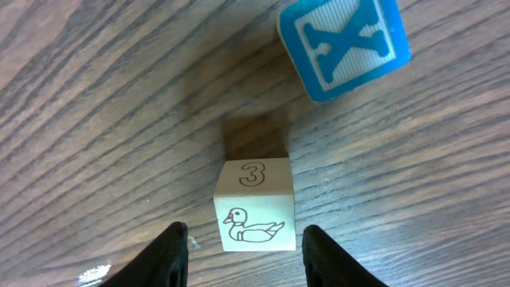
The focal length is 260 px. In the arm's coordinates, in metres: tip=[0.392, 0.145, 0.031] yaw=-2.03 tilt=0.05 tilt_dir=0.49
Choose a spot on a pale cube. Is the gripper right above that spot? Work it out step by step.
Pale cube: at (253, 202)
Where the gripper would land: (253, 225)
Offset right in the image ≈ 0.000 m
Offset up in the image ≈ 0.010 m
Image right, in the arm's axes = (cos(yaw), sin(yaw)) = (cos(-2.03), sin(-2.03)) = (-0.443, -0.896)
Image up, in the arm's axes = (-sin(yaw), cos(yaw)) = (0.896, -0.443)
Move = offset right × image right + offset up × image up = 0.000 × (-0.443, -0.896) + 0.010 × (0.896, -0.443) = (0.009, -0.004) m
Goal = tip + move = (0.392, 0.145) + (0.009, -0.004) = (0.401, 0.141) m
Length of the move = √(0.009² + (-0.004)²) = 0.010 m
Lined up (within 0.02 m)? 0.010 < 0.02, so yes
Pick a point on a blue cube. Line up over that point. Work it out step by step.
Blue cube: at (344, 43)
Where the gripper would land: (253, 225)
Offset right in the image ≈ 0.026 m
Offset up in the image ≈ 0.067 m
Image right, in the arm's axes = (cos(yaw), sin(yaw)) = (cos(-2.03), sin(-2.03)) = (-0.443, -0.896)
Image up, in the arm's axes = (-sin(yaw), cos(yaw)) = (0.896, -0.443)
Move = offset right × image right + offset up × image up = 0.026 × (-0.443, -0.896) + 0.067 × (0.896, -0.443) = (0.049, -0.053) m
Goal = tip + move = (0.392, 0.145) + (0.049, -0.053) = (0.441, 0.092) m
Length of the move = √(0.049² + (-0.053)²) = 0.072 m
Lined up already (within 0.02 m)? 0.072 ≥ 0.02, so no
